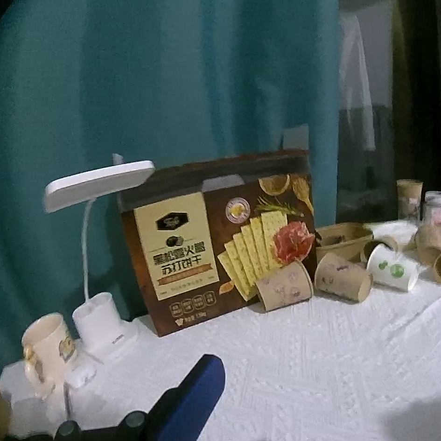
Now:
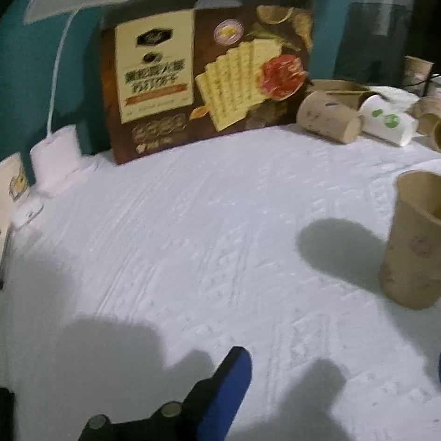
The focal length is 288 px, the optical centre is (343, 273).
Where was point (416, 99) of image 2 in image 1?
[415, 229]
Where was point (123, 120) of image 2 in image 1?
[159, 298]
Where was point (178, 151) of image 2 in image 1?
[213, 326]
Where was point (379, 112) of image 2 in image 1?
[385, 264]
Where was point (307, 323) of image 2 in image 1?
out of view
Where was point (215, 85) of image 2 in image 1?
[236, 261]
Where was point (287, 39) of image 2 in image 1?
[291, 207]
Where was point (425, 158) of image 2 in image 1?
[432, 299]
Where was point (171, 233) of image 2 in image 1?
[231, 416]
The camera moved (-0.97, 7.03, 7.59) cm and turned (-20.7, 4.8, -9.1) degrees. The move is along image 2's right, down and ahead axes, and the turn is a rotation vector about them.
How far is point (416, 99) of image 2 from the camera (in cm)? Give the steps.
In image 1: (415, 229)
Lens distortion: too large to triangulate
Depth by eye ~ 54.9 cm
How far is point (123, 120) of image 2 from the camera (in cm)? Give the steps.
In image 1: (159, 298)
Lens distortion: too large to triangulate
Depth by eye ~ 26.9 cm
